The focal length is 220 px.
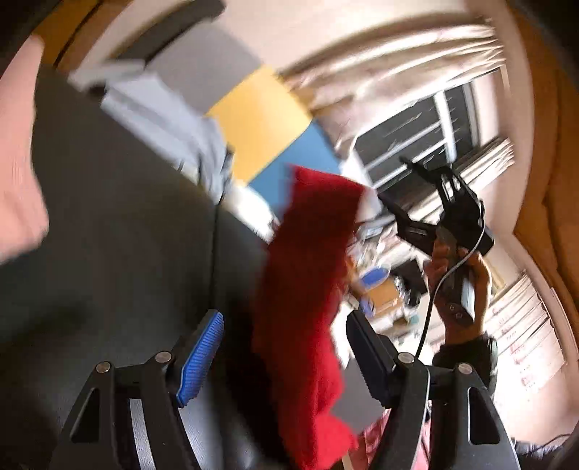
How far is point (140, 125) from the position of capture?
1.472 ft

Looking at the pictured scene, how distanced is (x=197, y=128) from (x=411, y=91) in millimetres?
1093

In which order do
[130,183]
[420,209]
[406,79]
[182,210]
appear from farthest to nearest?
[420,209] → [406,79] → [182,210] → [130,183]

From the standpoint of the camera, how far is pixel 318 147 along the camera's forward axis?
41.23 inches

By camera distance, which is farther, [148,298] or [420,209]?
[420,209]

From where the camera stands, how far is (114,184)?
23.3 cm

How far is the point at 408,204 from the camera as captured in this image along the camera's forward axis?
170.9 cm

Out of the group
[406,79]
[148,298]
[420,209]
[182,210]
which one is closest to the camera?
[148,298]

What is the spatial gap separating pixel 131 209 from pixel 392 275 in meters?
2.638

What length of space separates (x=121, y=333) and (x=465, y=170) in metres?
2.331

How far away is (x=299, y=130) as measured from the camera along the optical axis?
943mm

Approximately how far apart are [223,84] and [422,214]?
5.764 ft

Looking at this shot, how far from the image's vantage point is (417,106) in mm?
1247

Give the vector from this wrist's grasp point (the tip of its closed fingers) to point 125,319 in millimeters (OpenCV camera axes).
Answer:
(-152, 30, 35)

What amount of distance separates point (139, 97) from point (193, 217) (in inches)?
19.52

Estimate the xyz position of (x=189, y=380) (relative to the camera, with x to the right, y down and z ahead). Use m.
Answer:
(-0.037, 0.049, 0.069)

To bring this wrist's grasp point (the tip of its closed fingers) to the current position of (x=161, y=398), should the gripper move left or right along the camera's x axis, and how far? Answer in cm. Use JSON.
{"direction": "left", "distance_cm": 3.8}

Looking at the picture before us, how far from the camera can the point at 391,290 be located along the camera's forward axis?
2222 mm

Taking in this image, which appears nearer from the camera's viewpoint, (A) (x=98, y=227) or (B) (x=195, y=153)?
(A) (x=98, y=227)

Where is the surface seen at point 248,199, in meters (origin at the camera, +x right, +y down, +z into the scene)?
(-0.148, -0.219, 0.895)

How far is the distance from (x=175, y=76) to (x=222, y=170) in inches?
18.79

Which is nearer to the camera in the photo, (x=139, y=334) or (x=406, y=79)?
(x=139, y=334)

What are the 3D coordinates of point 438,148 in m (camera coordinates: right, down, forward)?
(1.388, -0.935, 1.502)

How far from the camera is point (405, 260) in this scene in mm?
2344

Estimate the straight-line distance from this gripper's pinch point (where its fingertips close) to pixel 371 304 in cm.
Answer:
232.3

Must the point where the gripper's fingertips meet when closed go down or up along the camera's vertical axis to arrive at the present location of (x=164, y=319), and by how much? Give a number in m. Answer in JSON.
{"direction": "down", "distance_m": 0.038}

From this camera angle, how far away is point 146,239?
24.7 cm
